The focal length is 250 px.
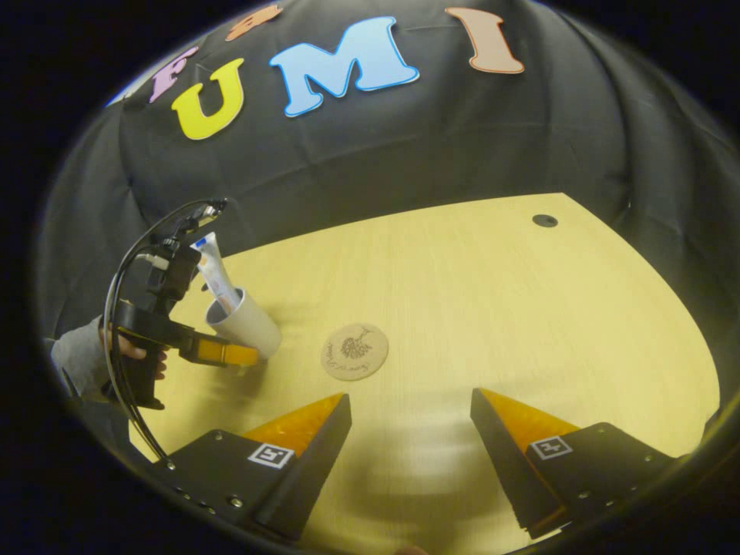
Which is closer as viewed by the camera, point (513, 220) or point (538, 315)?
point (538, 315)

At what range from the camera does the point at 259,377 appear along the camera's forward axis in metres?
0.310

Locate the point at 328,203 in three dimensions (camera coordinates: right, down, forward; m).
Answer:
(-0.122, -0.237, 0.673)

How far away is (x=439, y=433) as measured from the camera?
0.618ft

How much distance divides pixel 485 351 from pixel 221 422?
383 millimetres

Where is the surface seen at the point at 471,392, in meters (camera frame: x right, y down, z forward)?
(0.101, 0.136, 0.214)

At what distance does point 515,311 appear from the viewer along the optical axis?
276 mm

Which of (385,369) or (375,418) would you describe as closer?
(375,418)

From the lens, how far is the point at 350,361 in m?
0.295

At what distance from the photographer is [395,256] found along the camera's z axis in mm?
456

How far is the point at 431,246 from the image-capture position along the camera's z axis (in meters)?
0.449

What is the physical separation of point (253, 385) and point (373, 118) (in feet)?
2.174

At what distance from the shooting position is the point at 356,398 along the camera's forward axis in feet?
0.822

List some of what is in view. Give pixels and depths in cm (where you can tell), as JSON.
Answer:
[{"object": "cup", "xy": [244, 324], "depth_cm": 29.4}, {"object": "grey sleeve", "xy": [77, 358]}, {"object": "coaster", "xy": [354, 352], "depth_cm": 30.5}, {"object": "toothpaste", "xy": [213, 270], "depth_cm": 28.8}]

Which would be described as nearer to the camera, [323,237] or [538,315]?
[538,315]

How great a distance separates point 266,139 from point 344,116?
0.783 feet

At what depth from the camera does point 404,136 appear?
509 mm

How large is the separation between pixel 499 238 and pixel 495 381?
30.7cm
